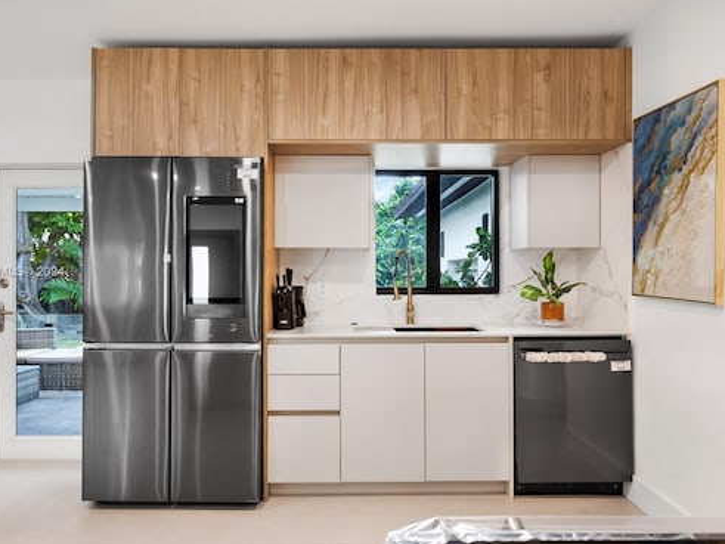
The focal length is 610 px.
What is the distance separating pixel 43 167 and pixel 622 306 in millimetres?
3802

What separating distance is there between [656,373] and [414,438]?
50.8 inches

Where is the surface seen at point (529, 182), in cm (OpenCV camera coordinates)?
(100, -53, 365)

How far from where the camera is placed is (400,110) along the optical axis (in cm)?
334

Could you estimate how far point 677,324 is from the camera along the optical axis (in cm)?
289

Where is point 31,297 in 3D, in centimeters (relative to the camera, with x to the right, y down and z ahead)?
(-230, 18, 415)

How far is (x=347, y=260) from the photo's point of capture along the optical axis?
13.1 feet

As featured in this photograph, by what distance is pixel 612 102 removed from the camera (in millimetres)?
3354

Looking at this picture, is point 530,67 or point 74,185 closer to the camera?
point 530,67

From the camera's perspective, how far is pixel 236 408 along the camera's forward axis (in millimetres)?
3188

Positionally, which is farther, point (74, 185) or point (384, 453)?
point (74, 185)

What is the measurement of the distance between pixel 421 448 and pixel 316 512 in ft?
2.16

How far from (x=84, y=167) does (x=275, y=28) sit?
4.10 ft

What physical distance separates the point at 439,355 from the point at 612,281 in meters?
1.10

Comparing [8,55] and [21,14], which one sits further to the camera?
[8,55]

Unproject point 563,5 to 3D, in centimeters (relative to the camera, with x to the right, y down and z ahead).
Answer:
(97, -129, 297)

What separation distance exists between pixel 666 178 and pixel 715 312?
693 mm

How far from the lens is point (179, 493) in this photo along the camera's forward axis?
3172mm

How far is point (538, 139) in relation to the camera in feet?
11.0

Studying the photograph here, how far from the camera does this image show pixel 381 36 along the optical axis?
332 cm

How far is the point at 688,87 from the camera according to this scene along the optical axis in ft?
9.14
